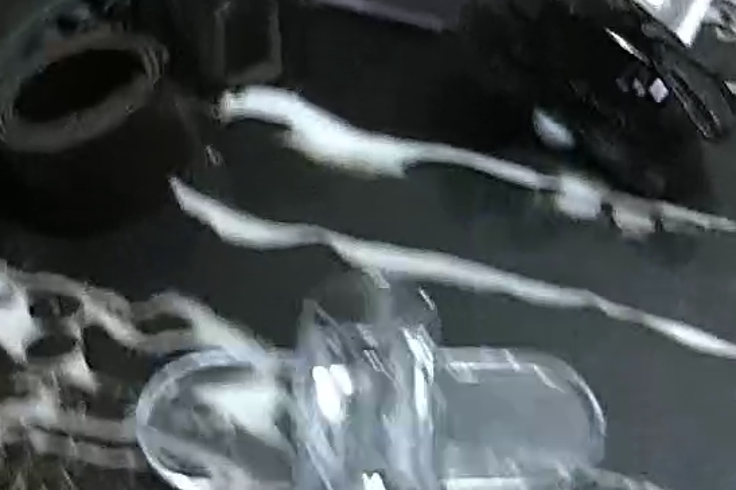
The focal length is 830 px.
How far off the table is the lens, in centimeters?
around 12.9 cm
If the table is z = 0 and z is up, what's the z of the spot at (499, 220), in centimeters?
around 0.0 cm
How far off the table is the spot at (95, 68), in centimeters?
around 2.1 cm
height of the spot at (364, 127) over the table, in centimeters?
around 0.0 cm
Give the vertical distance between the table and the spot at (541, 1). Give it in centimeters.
around 3.6 cm
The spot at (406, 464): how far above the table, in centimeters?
around 1.5 cm
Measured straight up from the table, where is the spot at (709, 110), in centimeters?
around 2.1 cm
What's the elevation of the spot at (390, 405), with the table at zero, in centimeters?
around 1.8 cm
